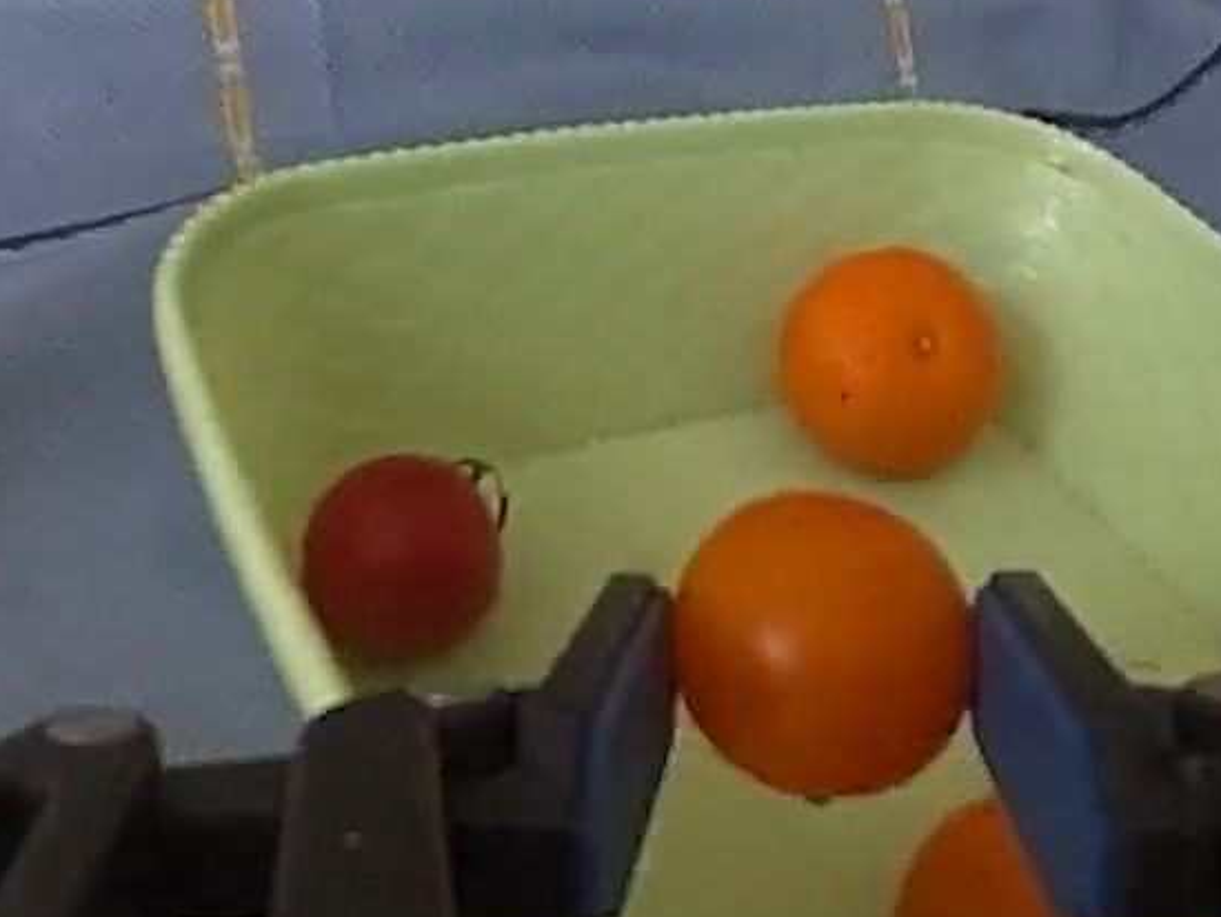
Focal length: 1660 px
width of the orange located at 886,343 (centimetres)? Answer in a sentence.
In reality, the orange located at 886,343 is 3.7 centimetres wide.
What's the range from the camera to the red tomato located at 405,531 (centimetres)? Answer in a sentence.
The distance from the camera to the red tomato located at 405,531 is 20.8 centimetres.
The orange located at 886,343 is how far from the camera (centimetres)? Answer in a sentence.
The distance between the lens and the orange located at 886,343 is 26.7 centimetres.
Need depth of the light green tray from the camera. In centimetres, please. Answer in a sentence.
From the viewpoint of this photo, the light green tray is 26.1 centimetres away.
